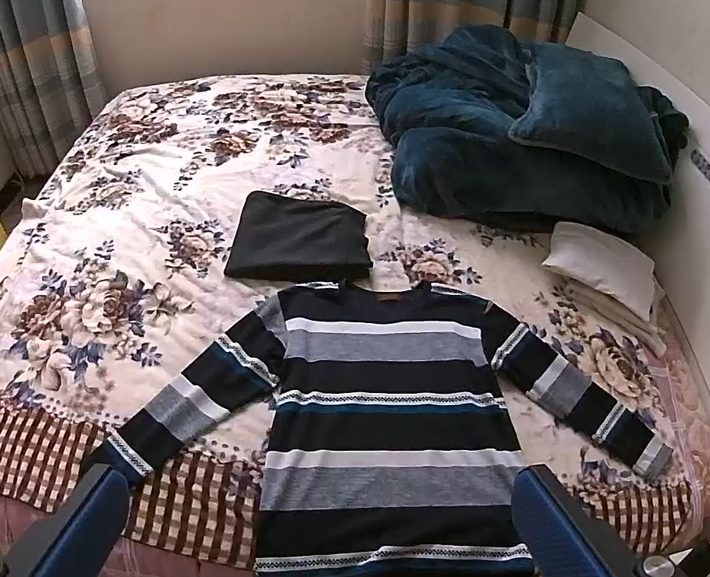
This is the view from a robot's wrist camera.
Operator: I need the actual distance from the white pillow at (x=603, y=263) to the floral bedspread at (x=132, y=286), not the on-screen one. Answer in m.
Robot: Approximately 1.110 metres.
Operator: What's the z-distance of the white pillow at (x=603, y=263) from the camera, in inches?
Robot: That's 39.9 inches.
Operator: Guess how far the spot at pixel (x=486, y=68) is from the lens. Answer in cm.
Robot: About 117.3 centimetres.
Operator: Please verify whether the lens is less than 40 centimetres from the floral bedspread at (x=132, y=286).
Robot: no
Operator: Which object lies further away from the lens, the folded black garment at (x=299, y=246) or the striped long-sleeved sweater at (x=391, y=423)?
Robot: Farther: the folded black garment
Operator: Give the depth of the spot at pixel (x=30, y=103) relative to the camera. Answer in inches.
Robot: About 69.6 inches from the camera.
